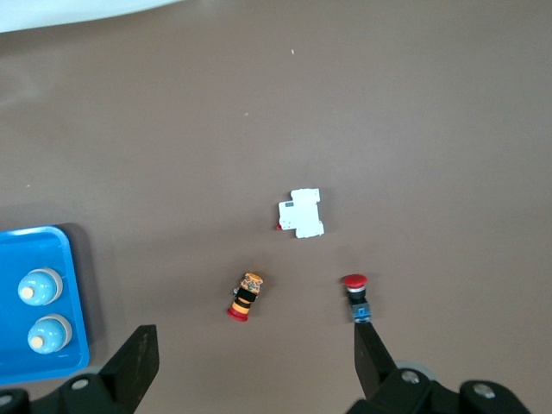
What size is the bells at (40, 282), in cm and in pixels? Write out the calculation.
Physical span ≈ 6.2 cm
Endpoints: (40, 268), (40, 305)
Span in pixels = 305 - 268 = 37 px
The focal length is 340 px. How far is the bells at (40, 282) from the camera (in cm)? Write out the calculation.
Distance = focal length · physical span / span in pixels = 340 · 6.2 / 37 = 57.0 cm
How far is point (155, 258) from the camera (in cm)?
58.3
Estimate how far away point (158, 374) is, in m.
0.598
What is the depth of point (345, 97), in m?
0.553
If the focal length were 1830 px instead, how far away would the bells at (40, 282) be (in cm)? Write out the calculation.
Distance = focal length · physical span / span in pixels = 1830 · 6.2 / 37 = 306.6 cm
